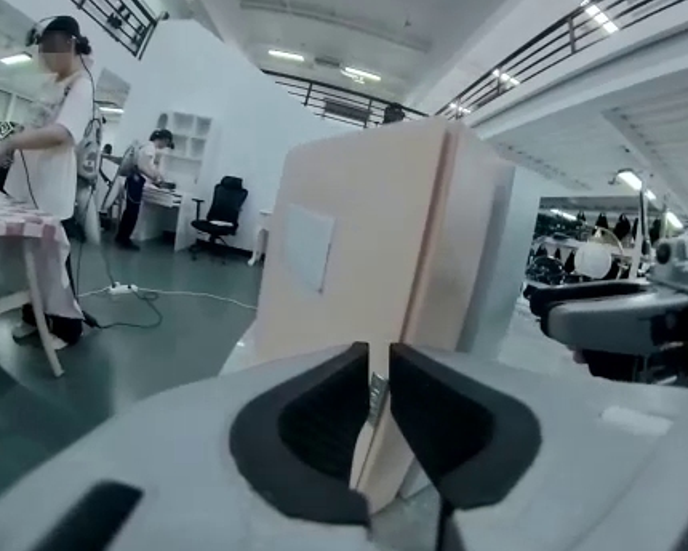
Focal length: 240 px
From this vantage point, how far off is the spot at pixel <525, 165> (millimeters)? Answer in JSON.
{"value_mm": 2997}

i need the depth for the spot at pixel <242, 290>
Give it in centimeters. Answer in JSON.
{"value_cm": 243}

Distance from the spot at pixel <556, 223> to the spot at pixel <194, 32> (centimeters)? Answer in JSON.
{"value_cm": 575}

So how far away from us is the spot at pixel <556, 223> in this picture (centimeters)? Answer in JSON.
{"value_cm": 174}

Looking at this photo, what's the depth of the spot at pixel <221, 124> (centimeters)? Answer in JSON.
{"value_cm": 294}

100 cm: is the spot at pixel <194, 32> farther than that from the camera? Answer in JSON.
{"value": true}

